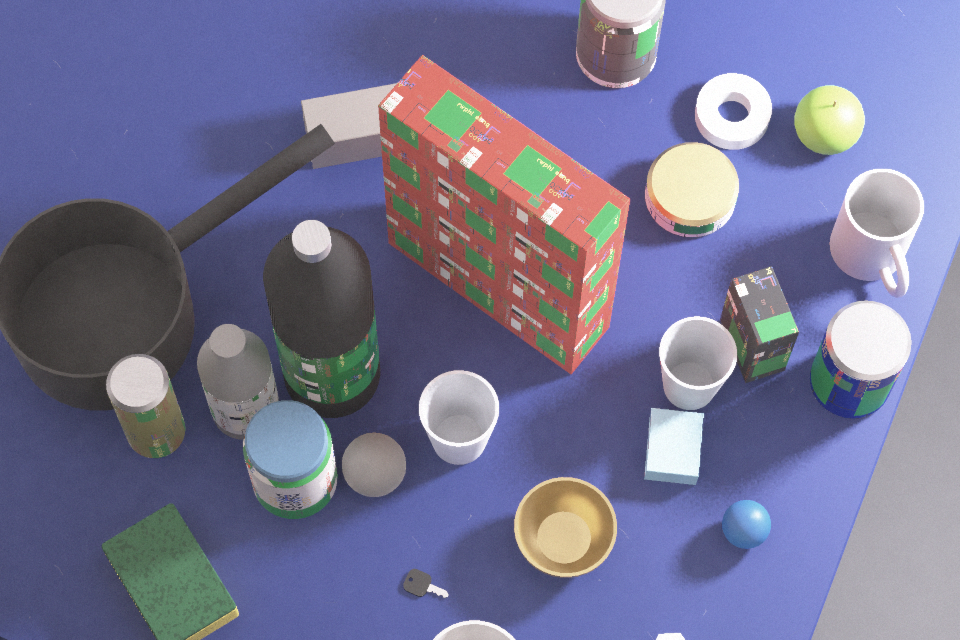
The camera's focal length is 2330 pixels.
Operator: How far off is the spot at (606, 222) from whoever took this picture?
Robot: Roughly 1.86 meters
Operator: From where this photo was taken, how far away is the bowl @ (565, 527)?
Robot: Roughly 2.06 meters
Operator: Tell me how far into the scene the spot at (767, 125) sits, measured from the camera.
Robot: Roughly 2.19 meters
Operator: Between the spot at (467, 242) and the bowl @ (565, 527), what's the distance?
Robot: Roughly 0.27 meters
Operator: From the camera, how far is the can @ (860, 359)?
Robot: Roughly 2.01 meters
